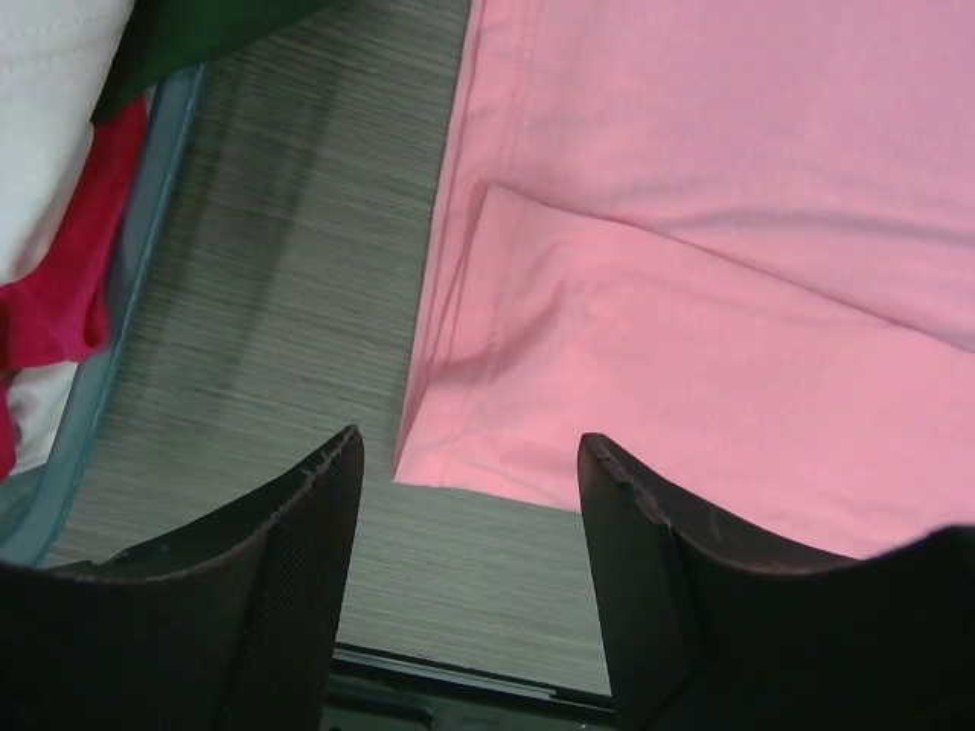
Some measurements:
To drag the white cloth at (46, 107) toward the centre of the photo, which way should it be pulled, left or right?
Right

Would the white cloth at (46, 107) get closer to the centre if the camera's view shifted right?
No

